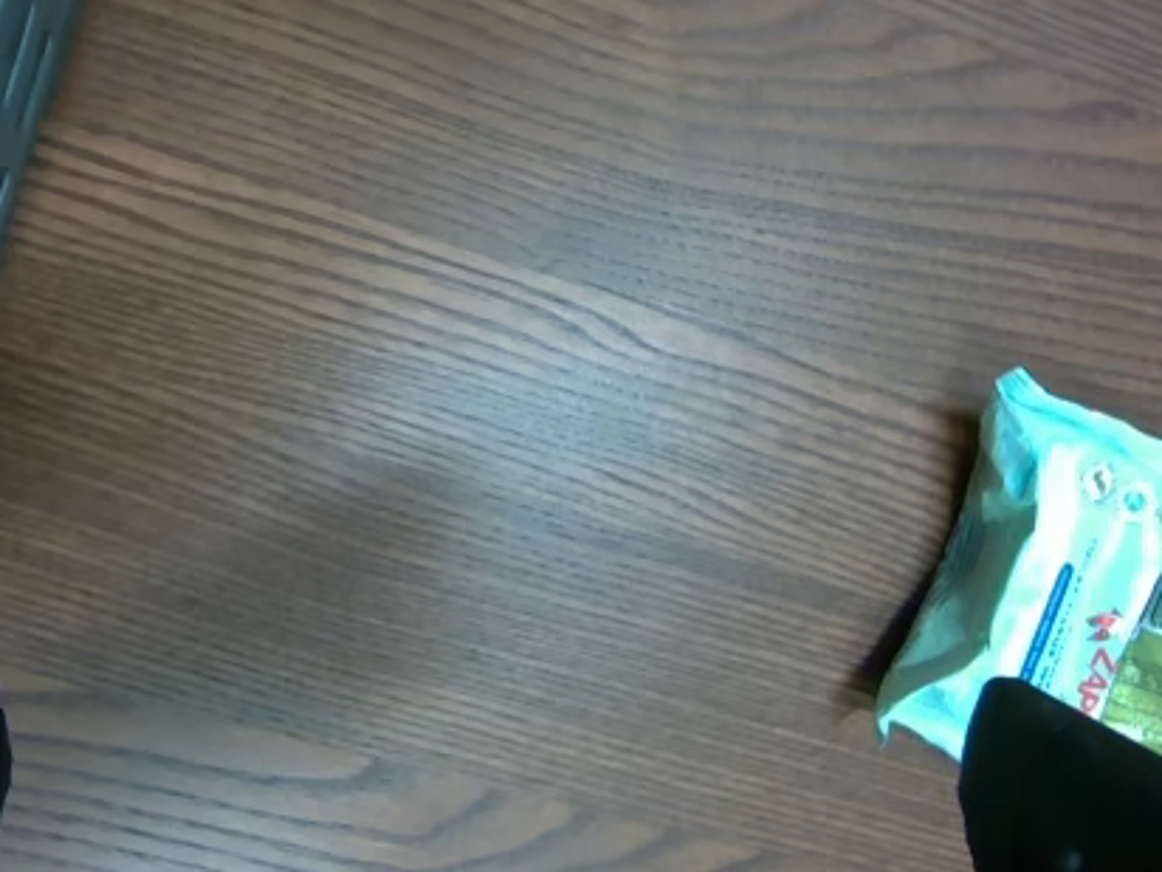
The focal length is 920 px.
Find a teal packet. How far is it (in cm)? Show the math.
Location: (1081, 486)
Endpoints: (953, 757), (1108, 415)
Size in pixels = √((1108 - 953)² + (757 - 415)²) = 375 px
Physical size ≈ 11.8 cm
Distance = focal length × physical size / size in pixels = 920 × 11.8 / 375 = 28.9 cm
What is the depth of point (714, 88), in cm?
30.1
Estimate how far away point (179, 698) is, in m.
0.280
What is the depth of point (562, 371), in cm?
29.4
